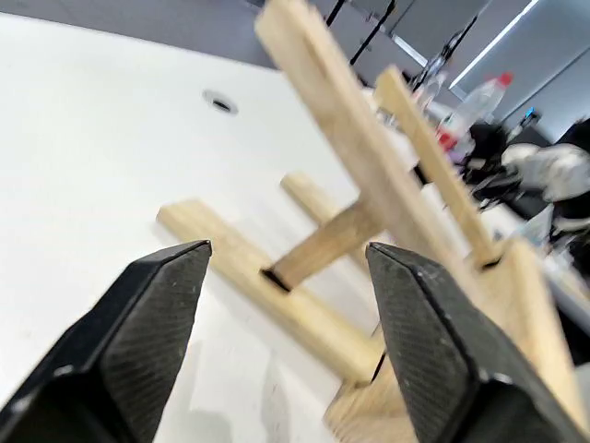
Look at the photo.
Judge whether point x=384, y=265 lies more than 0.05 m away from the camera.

Yes

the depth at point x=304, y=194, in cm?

38 cm

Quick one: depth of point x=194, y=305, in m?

0.09 m

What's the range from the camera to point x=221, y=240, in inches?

10 in

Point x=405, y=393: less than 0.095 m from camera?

Yes

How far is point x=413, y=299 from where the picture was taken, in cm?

7 cm

